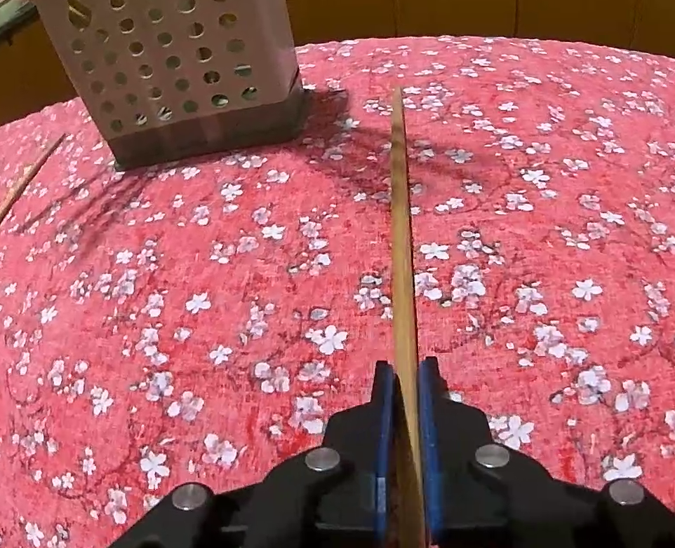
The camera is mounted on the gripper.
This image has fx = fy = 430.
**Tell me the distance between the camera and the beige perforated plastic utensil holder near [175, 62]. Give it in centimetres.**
~19.6 centimeters

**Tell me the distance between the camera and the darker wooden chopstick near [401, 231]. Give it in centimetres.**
~16.4 centimeters

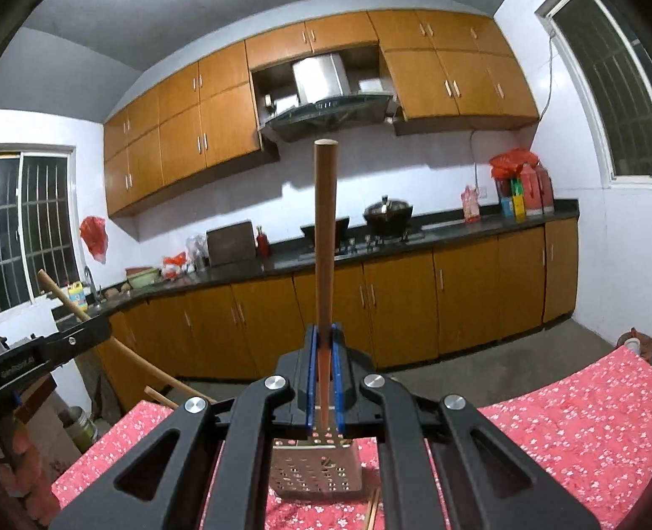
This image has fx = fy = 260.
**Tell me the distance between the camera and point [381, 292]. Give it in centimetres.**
~135.6 centimeters

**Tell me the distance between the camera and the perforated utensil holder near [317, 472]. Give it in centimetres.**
~23.0 centimeters

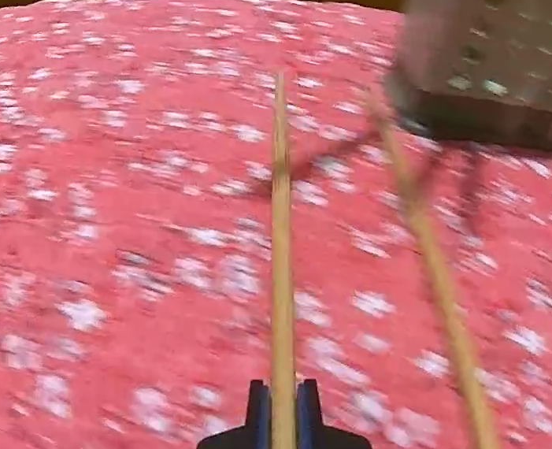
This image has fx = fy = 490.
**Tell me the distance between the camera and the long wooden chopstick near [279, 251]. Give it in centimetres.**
~15.6 centimeters

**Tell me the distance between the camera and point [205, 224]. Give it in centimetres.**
~17.0 centimeters

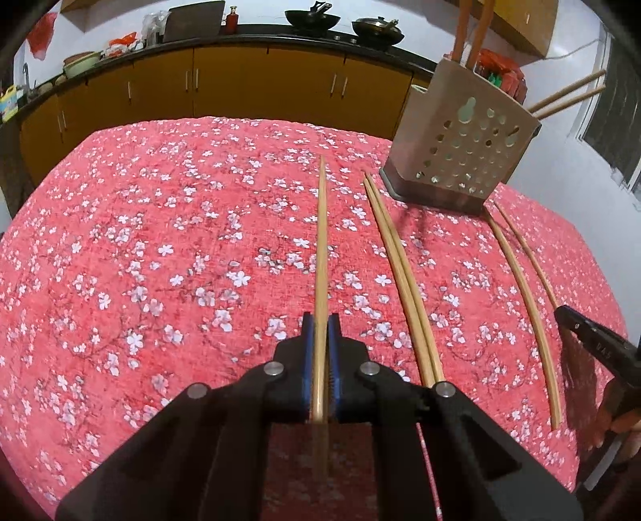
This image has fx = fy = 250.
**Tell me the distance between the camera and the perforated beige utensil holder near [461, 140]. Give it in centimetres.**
~17.3 centimeters

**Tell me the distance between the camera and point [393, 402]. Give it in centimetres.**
~6.2 centimeters

